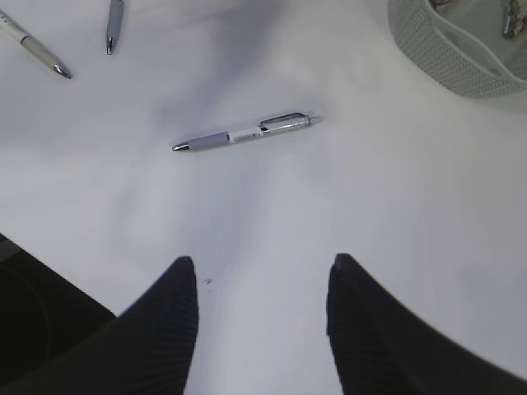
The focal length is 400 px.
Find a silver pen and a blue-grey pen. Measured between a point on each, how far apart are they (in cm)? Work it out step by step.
Silver pen: pixel (295, 121), depth ≈ 40.2 cm
Blue-grey pen: pixel (112, 16), depth ≈ 39.6 cm
Difference across the image ≈ 20.5 cm
Depth difference = 40.2 - 39.6 = 0.6 cm
Distance = sqrt(difference across the image^2 + depth difference^2) = sqrt(20.5^2 + 0.6^2) = 20.5 cm
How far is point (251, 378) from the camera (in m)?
0.379
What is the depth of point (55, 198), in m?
0.381
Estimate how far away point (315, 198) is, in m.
0.403
